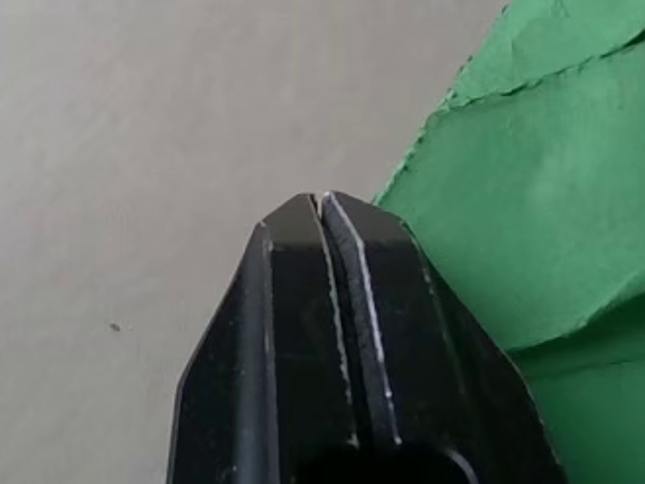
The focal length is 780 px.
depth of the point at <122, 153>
about 10.9 centimeters

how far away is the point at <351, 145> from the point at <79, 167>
about 3.9 centimeters

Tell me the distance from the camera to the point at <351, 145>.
about 10.6 centimeters

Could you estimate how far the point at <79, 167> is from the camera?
about 10.9 centimeters

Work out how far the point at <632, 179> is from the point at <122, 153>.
about 6.7 centimeters

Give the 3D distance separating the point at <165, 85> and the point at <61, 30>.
about 2.1 centimeters

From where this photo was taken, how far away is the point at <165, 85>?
about 11.3 centimeters

